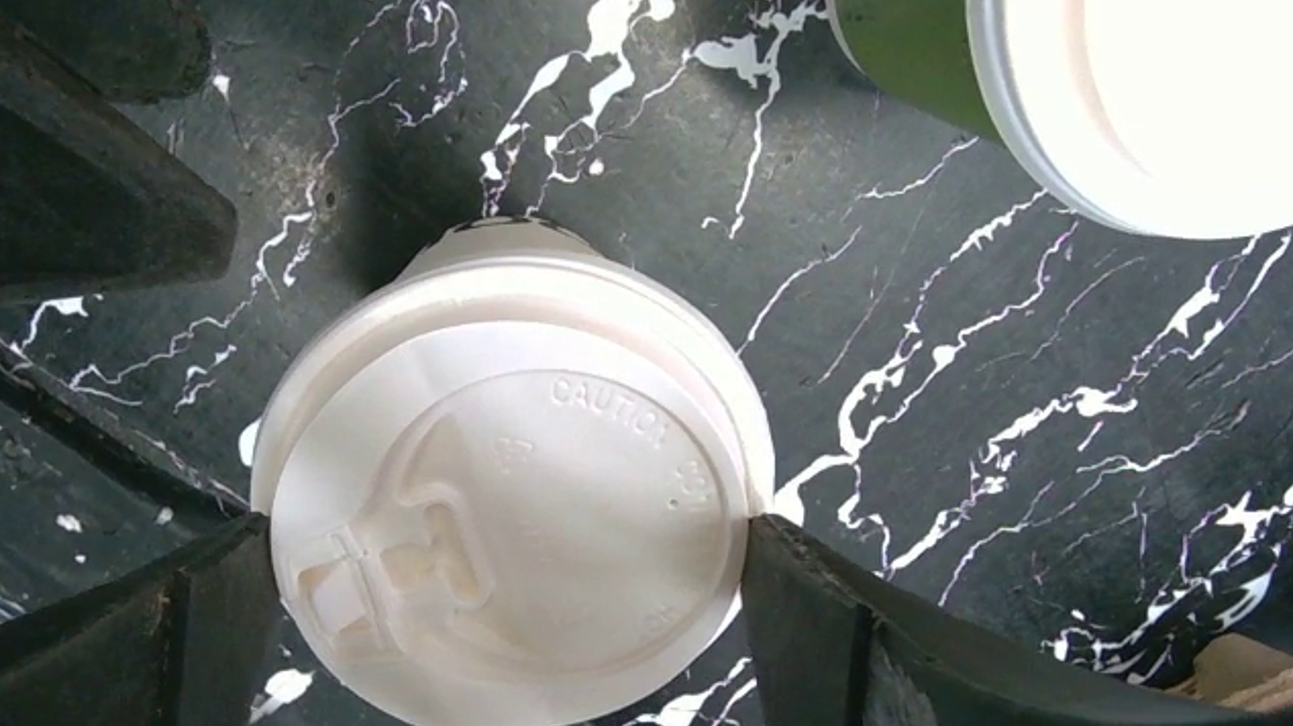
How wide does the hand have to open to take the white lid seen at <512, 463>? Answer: It measures about 8.3 centimetres.
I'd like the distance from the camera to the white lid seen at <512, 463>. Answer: 13.6 centimetres.
